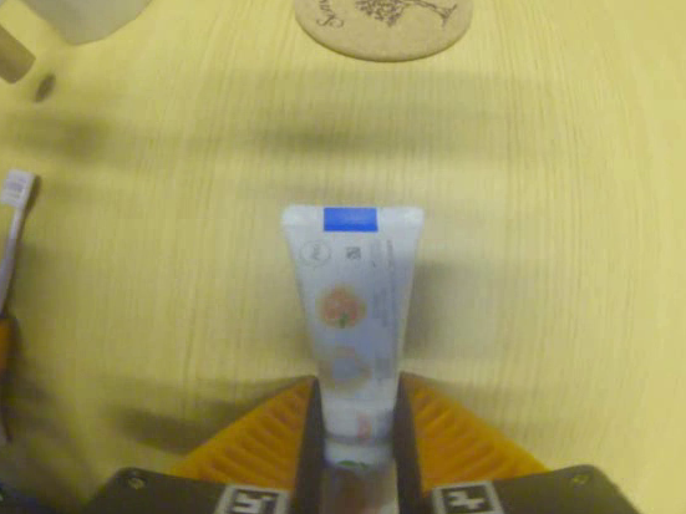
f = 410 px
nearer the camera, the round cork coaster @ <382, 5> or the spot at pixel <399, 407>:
The spot at pixel <399, 407>.
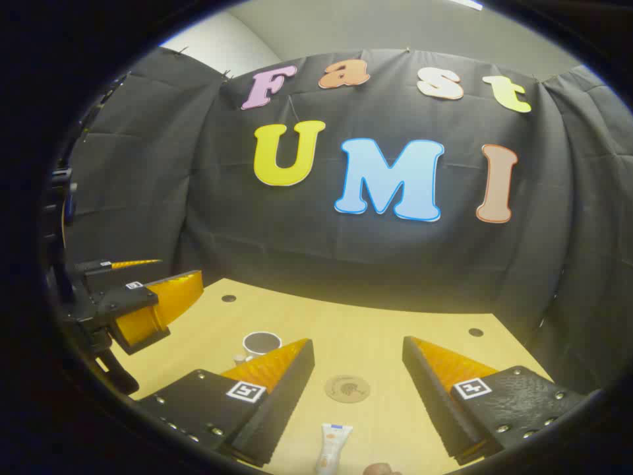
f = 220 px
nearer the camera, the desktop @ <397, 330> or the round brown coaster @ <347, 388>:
The round brown coaster.
